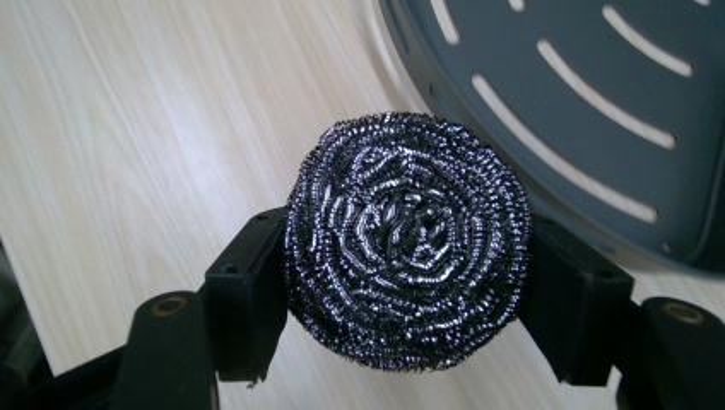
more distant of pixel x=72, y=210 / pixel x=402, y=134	pixel x=72, y=210
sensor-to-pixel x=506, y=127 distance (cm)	19.6
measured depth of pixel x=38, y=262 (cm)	19.4
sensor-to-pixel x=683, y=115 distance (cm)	19.5
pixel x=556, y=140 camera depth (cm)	19.5
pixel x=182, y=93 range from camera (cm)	20.2
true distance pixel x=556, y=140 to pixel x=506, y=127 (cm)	2.7
